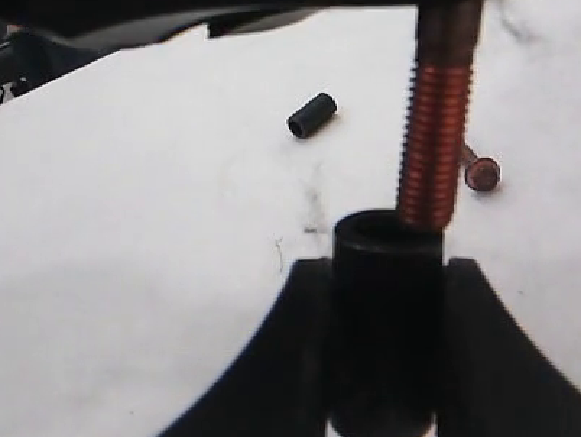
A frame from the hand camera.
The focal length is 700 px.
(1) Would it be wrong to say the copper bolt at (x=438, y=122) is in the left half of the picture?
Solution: yes
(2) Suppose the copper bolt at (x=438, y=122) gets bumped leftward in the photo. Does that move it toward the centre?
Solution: yes
